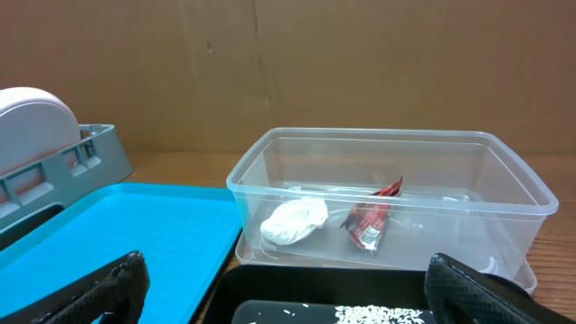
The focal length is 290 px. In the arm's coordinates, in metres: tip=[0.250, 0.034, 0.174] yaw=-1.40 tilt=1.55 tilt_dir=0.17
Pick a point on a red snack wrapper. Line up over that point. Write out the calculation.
Red snack wrapper: at (364, 223)
Where the gripper would land: below the picture
Gap right in the picture: about 0.074 m
Gap up in the picture: about 0.174 m
Picture right, in the arm's axes = (cos(yaw), sin(yaw)) = (cos(-1.40), sin(-1.40)) = (0.170, -0.985)
Picture up, in the arm's axes = (-sin(yaw), cos(yaw)) = (0.985, 0.170)
Move = gap right * picture right + gap up * picture up = 0.074 * (0.170, -0.985) + 0.174 * (0.985, 0.170) = (0.184, -0.043) m
Target = tip + move = (0.250, 0.034) + (0.184, -0.043) = (0.434, -0.009) m
Length of the move = sqrt(0.184^2 + (-0.043)^2) = 0.189 m
Already lined up (within 0.02 m)? 0.189 >= 0.02, so no
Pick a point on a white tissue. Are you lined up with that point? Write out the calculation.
White tissue: at (299, 216)
Where the gripper would land: below the picture
Gap right in the picture: about 0.006 m
Gap up in the picture: about 0.225 m
Picture right, in the arm's axes = (cos(yaw), sin(yaw)) = (cos(-1.40), sin(-1.40)) = (0.170, -0.985)
Picture up, in the arm's axes = (-sin(yaw), cos(yaw)) = (0.985, 0.170)
Move = gap right * picture right + gap up * picture up = 0.006 * (0.170, -0.985) + 0.225 * (0.985, 0.170) = (0.223, 0.032) m
Target = tip + move = (0.250, 0.034) + (0.223, 0.032) = (0.473, 0.066) m
Length of the move = sqrt(0.223^2 + 0.032^2) = 0.225 m
Lined up (within 0.02 m)? 0.225 >= 0.02, so no
